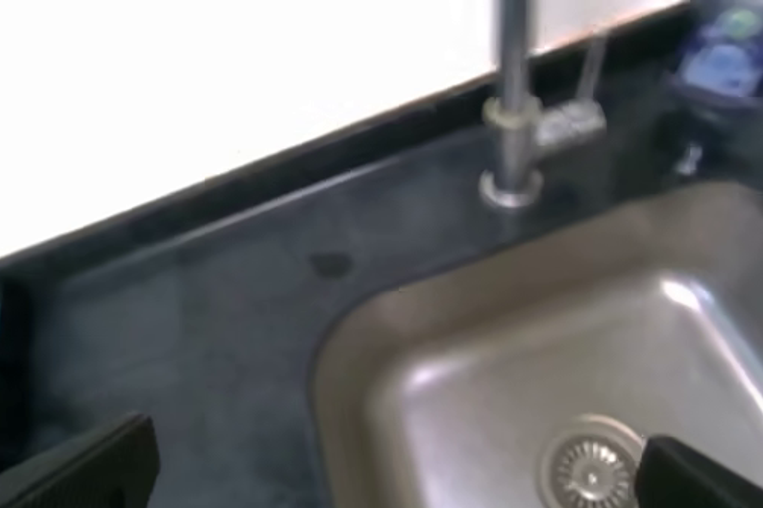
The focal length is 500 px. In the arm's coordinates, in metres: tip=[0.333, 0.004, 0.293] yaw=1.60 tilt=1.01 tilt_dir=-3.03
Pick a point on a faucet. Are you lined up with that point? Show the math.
Faucet: pixel (536, 134)
Where the gripper would land if lowered straight down: (485, 473)
Gap right in the picture ≈ 0.052 m
Gap up in the picture ≈ 0.234 m
Picture right, in the arm's axes = (cos(yaw), sin(yaw)) = (cos(1.60), sin(1.60)) = (-0.029, 1.000)
Picture up, in the arm's axes = (-sin(yaw), cos(yaw)) = (-1.000, -0.029)
Move = gap right * picture right + gap up * picture up = 0.052 * (-0.029, 1.000) + 0.234 * (-1.000, -0.029) = (-0.236, 0.045) m
Goal = tip + move = (0.333, 0.004) + (-0.236, 0.045) = (0.097, 0.049) m
Distance to move = sqrt((-0.236)^2 + 0.045^2) = 0.240 m
Lined up (within 0.02 m)? 0.240 >= 0.02, so no
